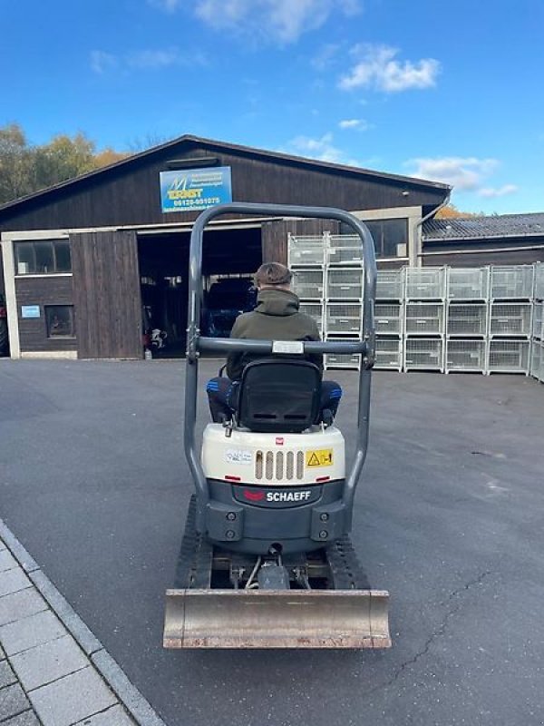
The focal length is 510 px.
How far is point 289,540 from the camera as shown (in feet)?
9.00

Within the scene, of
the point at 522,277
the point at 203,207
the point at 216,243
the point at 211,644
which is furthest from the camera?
the point at 216,243

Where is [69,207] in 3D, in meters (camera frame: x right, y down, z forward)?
(-6.95, -5.33, 17.33)

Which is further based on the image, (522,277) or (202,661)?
(522,277)

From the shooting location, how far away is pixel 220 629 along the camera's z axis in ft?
7.73

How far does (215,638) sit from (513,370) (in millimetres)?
11392

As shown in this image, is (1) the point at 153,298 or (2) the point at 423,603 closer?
(2) the point at 423,603

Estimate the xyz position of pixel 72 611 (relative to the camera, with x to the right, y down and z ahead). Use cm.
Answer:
(-118, 146, 297)

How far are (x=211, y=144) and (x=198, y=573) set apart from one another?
15.7 meters

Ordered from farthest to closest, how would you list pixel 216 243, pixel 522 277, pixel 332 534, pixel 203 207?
pixel 216 243 → pixel 203 207 → pixel 522 277 → pixel 332 534

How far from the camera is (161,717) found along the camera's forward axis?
2.24 m

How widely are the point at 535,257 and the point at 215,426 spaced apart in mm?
15484

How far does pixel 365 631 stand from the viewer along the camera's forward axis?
236 centimetres

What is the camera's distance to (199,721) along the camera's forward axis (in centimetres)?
223

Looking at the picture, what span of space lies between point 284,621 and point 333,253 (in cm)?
1123

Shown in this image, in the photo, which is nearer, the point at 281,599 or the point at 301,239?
the point at 281,599

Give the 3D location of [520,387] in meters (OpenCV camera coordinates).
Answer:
(5.17, 0.52, 10.50)

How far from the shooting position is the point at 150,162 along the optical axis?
54.7ft

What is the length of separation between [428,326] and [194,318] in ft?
34.8

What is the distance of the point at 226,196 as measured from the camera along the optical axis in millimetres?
16281

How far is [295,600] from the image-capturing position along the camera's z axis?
2359mm

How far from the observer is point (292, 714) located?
2256 mm

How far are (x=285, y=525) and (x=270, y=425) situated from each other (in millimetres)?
546
